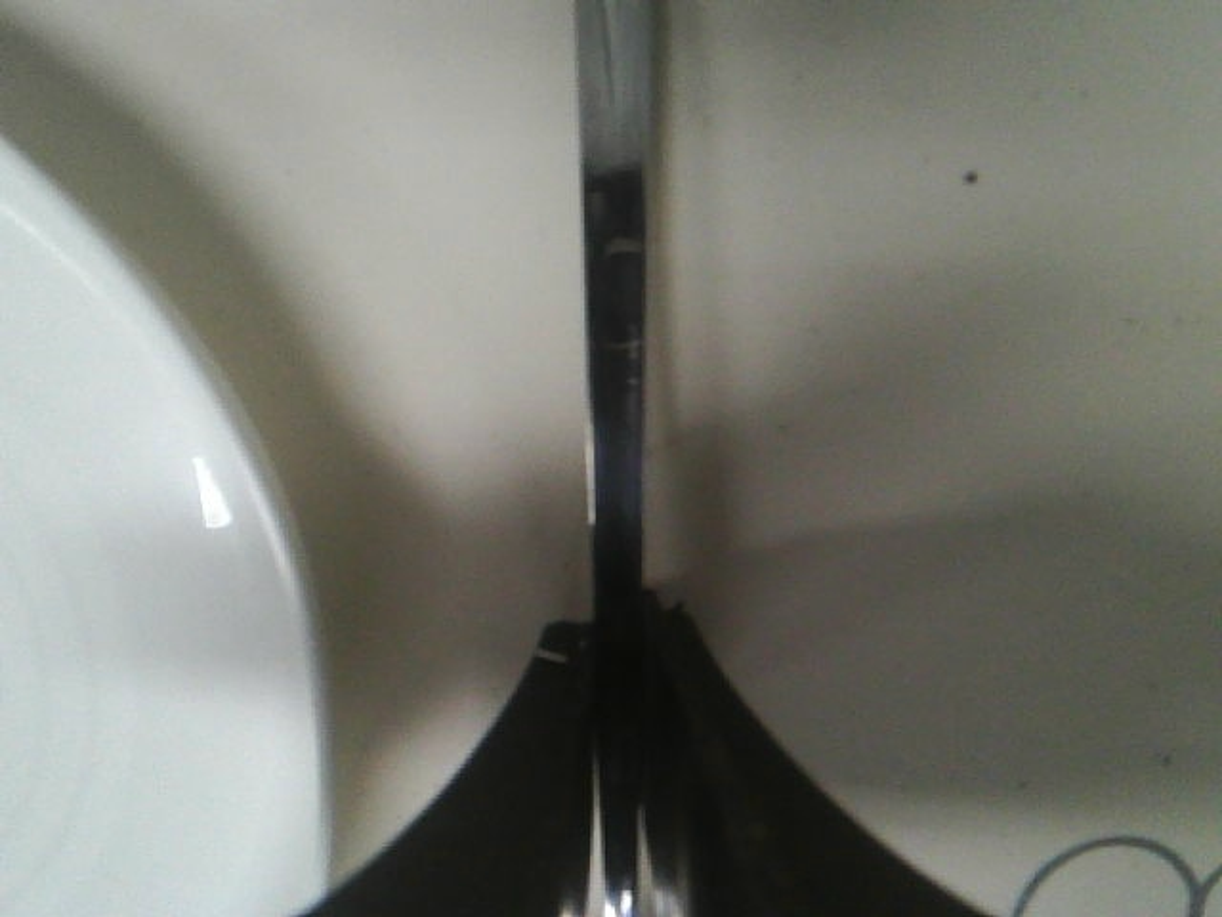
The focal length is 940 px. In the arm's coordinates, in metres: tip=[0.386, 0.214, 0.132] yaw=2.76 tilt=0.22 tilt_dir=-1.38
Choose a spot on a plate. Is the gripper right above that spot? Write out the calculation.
Plate: pixel (134, 574)
Where the gripper would land: (637, 661)
Error right in the picture ≈ -0.065 m
Error up in the picture ≈ 0.014 m
Picture right, in the arm's axes = (cos(yaw), sin(yaw)) = (cos(2.76), sin(2.76)) = (-0.928, 0.372)
Picture up, in the arm's axes = (-sin(yaw), cos(yaw)) = (-0.372, -0.928)
Move = error right × picture right + error up × picture up = -0.065 × (-0.928, 0.372) + 0.014 × (-0.372, -0.928) = (0.055, -0.037) m
Goal = tip + move = (0.386, 0.214) + (0.055, -0.037) = (0.441, 0.177) m
Length of the move = √(0.055² + (-0.037)²) = 0.066 m
Lined up (within 0.02 m)? 0.066 ≥ 0.02, so no
